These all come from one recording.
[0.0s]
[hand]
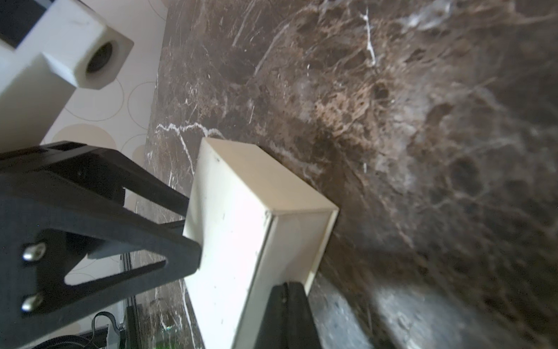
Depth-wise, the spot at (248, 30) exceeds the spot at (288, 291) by four inches.
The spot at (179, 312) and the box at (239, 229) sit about nine inches from each other.
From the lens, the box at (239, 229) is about four inches away.
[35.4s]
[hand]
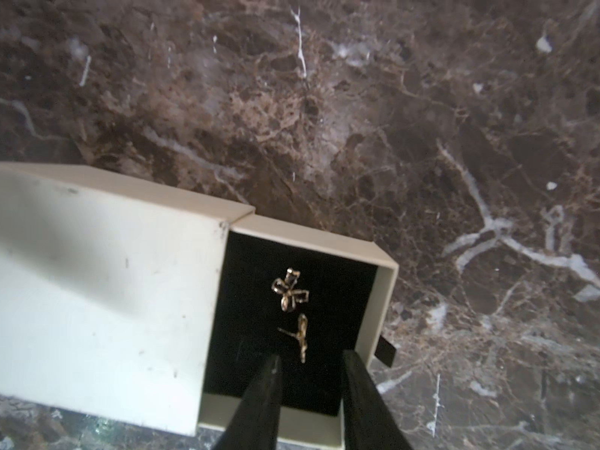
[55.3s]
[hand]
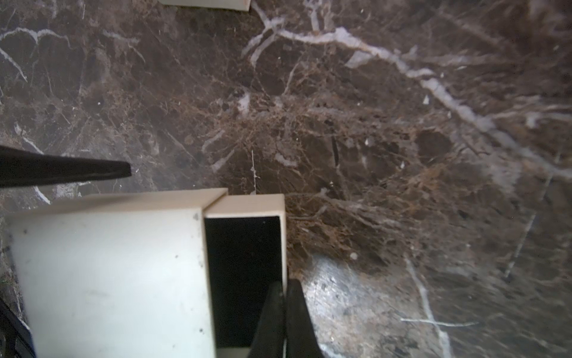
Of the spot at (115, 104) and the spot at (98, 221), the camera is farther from the spot at (115, 104).
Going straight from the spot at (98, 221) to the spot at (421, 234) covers six inches.
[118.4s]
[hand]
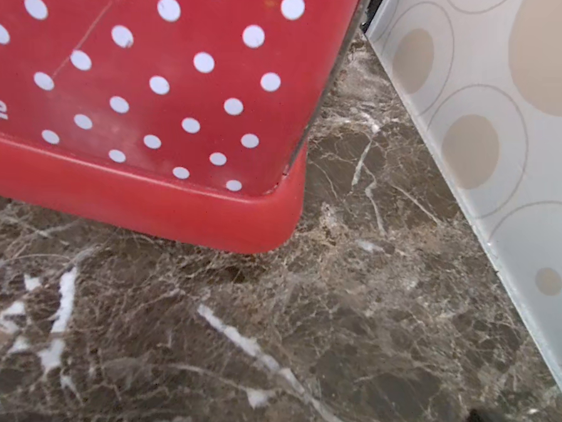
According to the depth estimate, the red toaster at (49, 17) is five inches from the camera.
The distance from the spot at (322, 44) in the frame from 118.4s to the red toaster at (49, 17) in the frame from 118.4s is three inches.
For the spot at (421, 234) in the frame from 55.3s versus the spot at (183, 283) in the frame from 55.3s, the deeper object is the spot at (421, 234) in the frame from 55.3s.
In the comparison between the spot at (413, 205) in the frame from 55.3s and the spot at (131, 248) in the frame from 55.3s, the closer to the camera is the spot at (131, 248) in the frame from 55.3s.
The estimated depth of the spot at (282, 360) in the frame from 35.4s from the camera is five inches.
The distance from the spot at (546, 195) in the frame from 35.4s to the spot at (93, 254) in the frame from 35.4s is seven inches.
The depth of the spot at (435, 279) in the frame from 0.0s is three inches.
